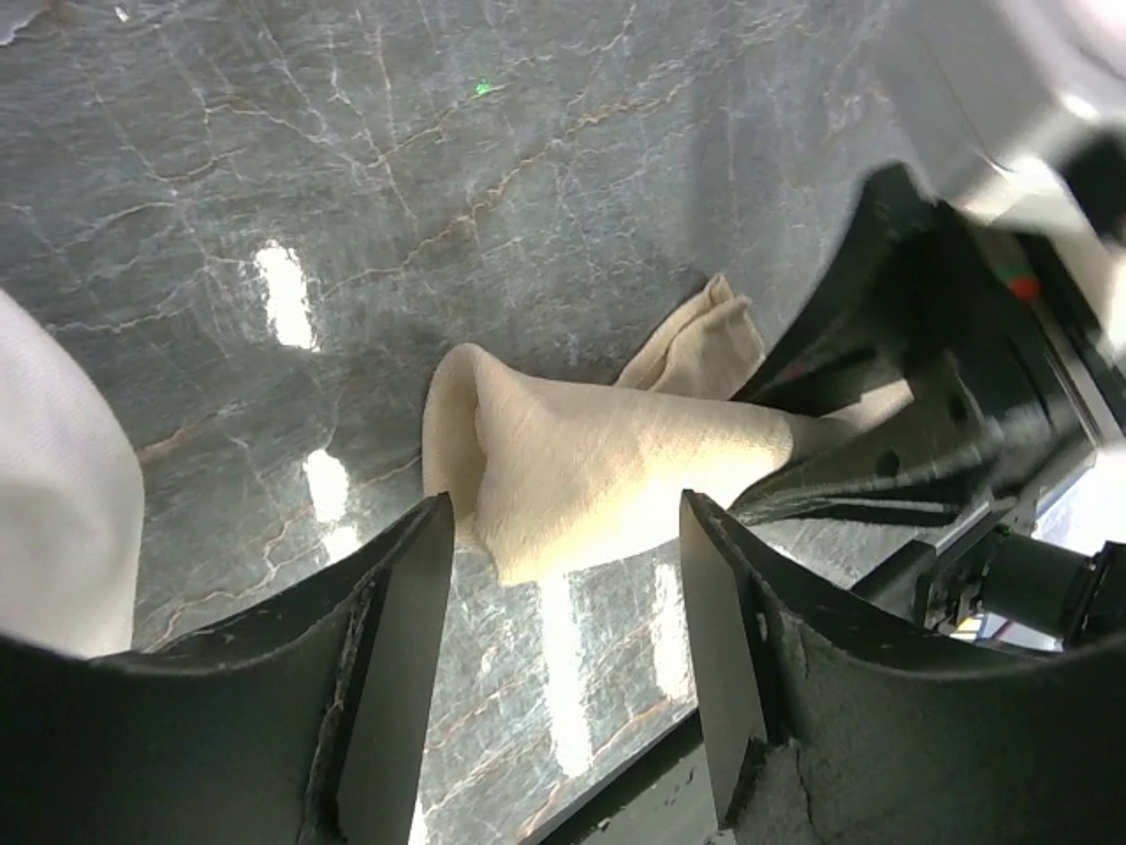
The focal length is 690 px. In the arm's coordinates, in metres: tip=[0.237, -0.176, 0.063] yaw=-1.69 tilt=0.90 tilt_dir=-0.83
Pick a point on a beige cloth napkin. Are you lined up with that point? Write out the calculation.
Beige cloth napkin: pixel (565, 476)
Spot straight below the gripper: (442, 457)
Offset right in the image ≈ 0.019 m
Offset up in the image ≈ -0.003 m
Image right, in the arm's axes = (cos(yaw), sin(yaw)) = (cos(-1.69), sin(-1.69)) = (-0.119, -0.993)
Image up, in the arm's axes = (-sin(yaw), cos(yaw)) = (0.993, -0.119)
Move = offset right · image right + offset up · image up = 0.019 · (-0.119, -0.993) + (-0.003) · (0.993, -0.119) = (-0.005, -0.019) m
Goal = tip + move = (0.237, -0.176) + (-0.005, -0.019) = (0.232, -0.195) m
Length of the move = √((-0.005)² + (-0.019)²) = 0.01965 m
Lined up (within 0.02 m)? 0.01965 < 0.02, so yes
